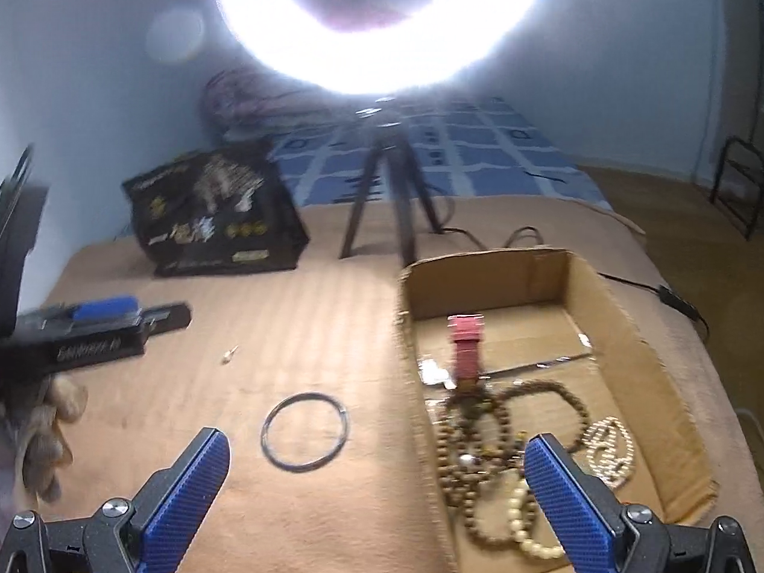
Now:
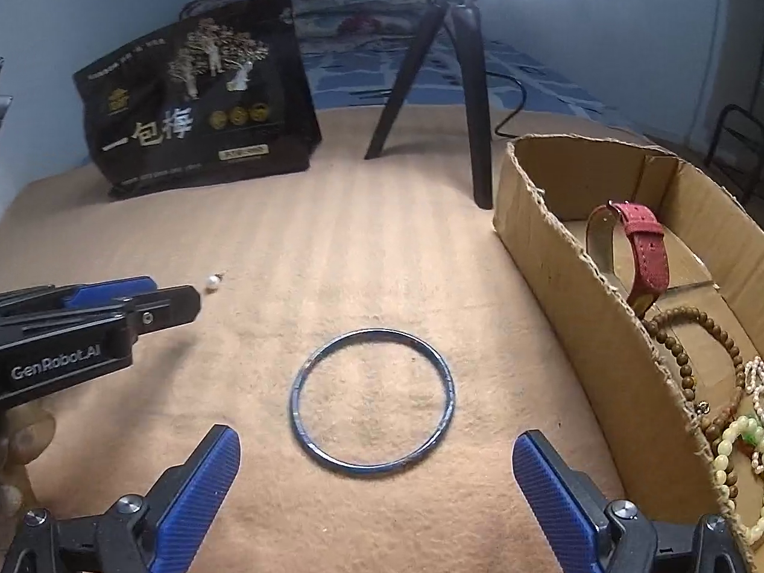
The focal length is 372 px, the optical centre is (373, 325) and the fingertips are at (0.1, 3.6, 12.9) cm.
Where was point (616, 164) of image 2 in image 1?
[505, 267]
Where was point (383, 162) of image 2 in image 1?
[350, 262]
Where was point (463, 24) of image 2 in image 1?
[393, 161]
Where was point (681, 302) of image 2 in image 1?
[543, 374]
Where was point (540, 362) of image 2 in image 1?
[406, 417]
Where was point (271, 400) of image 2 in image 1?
[254, 428]
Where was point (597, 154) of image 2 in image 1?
[483, 263]
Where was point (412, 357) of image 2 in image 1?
[330, 410]
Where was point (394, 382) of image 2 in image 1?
[318, 423]
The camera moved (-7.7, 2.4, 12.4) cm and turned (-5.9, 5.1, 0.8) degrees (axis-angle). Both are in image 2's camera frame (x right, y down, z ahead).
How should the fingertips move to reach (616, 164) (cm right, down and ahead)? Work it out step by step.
Match in image 1: (505, 267)
Lens distortion: too large to triangulate
Estimated depth ≈ 19.7 cm
Right of the camera ≈ 16.7 cm
Down from the camera ≈ -11.0 cm
From the fingertips = (right, down, depth) - fingertips = (16.7, -11.0, 19.7) - (0.1, 3.6, 12.9) = (16.6, -14.6, 6.8) cm
Between the fingers? no
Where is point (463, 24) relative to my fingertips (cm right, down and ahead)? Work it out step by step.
Match in image 1: (393, 161)
Lens distortion: too large to triangulate
Estimated depth ≈ 19.2 cm
Right of the camera ≈ 6.3 cm
Down from the camera ≈ -21.2 cm
From the fingertips = (right, down, depth) - fingertips = (6.3, -21.2, 19.2) - (0.1, 3.6, 12.9) = (6.2, -24.8, 6.3) cm
Between the fingers? no
